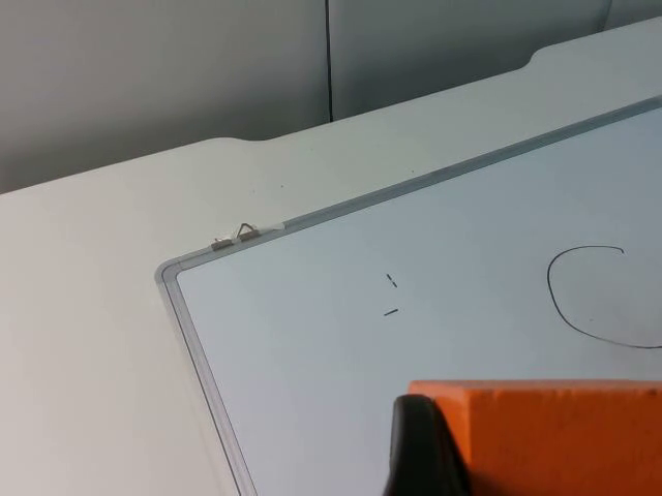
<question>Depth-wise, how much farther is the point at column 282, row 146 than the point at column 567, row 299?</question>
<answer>It's 17.0cm farther away.</answer>
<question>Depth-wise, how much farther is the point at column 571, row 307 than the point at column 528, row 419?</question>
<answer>It's 41.3cm farther away.</answer>
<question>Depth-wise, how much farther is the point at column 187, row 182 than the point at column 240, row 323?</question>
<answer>It's 13.5cm farther away.</answer>
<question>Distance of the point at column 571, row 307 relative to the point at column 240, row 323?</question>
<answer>It's about 26.8cm.</answer>
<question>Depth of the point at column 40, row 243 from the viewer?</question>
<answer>About 59.9cm.</answer>
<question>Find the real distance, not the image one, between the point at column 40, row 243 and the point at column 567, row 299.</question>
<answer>The distance is about 47.4cm.</answer>
